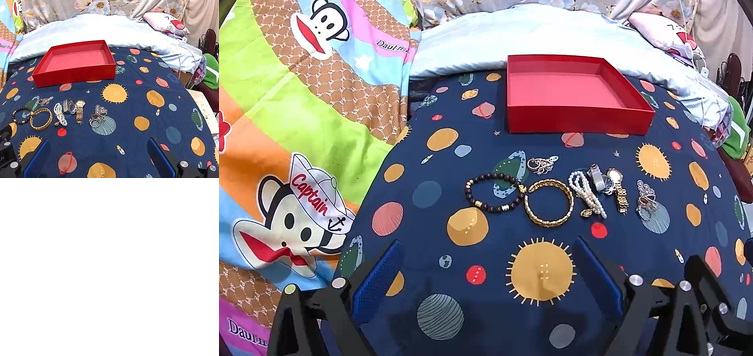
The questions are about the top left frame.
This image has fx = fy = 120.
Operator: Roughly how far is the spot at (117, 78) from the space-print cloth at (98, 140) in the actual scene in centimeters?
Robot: Close to 20.1 centimeters.
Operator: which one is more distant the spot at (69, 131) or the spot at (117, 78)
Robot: The spot at (117, 78) is further away.
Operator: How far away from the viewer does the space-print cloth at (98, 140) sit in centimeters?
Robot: That's 20.5 centimeters.
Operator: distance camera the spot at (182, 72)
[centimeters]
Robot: Close to 56.6 centimeters.
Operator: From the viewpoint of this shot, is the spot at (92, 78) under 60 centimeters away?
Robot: Yes
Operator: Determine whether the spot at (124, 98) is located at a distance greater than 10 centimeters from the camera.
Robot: Yes
